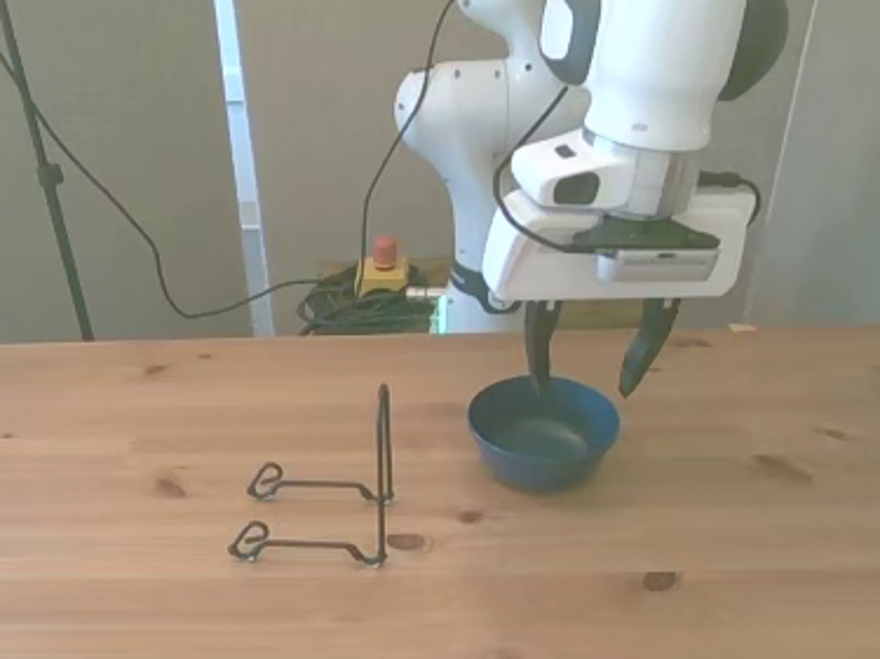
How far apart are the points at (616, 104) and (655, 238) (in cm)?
11.3
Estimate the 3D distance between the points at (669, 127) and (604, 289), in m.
0.132
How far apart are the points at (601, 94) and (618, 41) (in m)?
0.038
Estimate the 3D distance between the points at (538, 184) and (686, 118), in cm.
10.2
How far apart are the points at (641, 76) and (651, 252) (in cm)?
14.0
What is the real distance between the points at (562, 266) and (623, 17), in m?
0.171
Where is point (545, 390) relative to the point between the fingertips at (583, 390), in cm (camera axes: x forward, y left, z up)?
-2.1, 3.5, 0.0
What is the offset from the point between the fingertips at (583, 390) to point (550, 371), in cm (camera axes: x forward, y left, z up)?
-3.1, 3.4, 1.5
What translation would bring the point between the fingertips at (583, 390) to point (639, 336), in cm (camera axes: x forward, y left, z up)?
-3.0, -3.8, 4.3
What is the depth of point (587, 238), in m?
0.667
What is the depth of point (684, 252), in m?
0.686
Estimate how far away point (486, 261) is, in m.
0.685
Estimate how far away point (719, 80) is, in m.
0.592
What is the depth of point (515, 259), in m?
0.659
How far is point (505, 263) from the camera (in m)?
0.660
